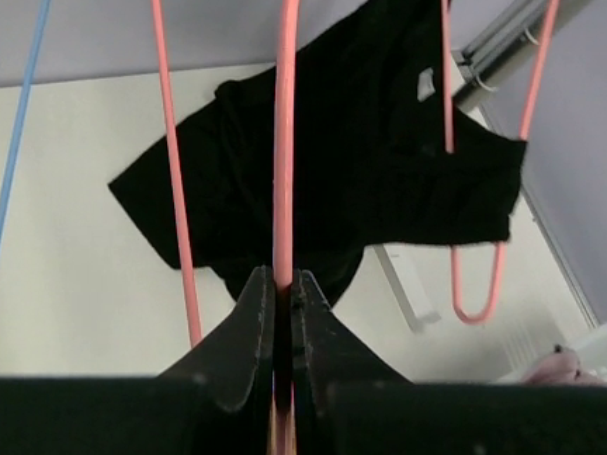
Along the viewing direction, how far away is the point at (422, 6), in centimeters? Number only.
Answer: 43.1
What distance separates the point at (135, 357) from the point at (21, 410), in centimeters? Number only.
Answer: 52.0
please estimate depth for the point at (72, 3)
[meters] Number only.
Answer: 0.491
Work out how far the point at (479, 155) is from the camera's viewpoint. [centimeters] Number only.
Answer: 32.6
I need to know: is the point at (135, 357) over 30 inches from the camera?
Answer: no
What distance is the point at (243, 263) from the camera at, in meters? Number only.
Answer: 0.580
